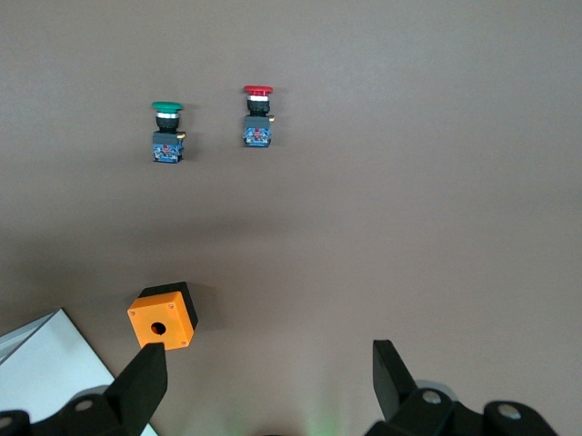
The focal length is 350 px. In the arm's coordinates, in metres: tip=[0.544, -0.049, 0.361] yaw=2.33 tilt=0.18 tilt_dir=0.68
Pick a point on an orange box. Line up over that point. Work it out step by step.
Orange box: pixel (158, 317)
Where the gripper would land: (286, 186)
Offset right in the picture ≈ -0.189 m
Offset up in the picture ≈ -0.179 m
Picture right, in the arm's axes = (cos(yaw), sin(yaw)) = (cos(2.33), sin(2.33)) = (-0.688, 0.725)
Picture up, in the arm's axes = (-sin(yaw), cos(yaw)) = (-0.725, -0.688)
Move = offset right × picture right + offset up × picture up = -0.189 × (-0.688, 0.725) + (-0.179) × (-0.725, -0.688) = (0.260, -0.014) m
New position = tip + move = (0.544, -0.049) + (0.260, -0.014) = (0.804, -0.063) m
Length of the move = √(0.260² + (-0.014)²) = 0.260 m
Lined up to begin with (within 0.02 m)? 0.260 ≥ 0.02, so no
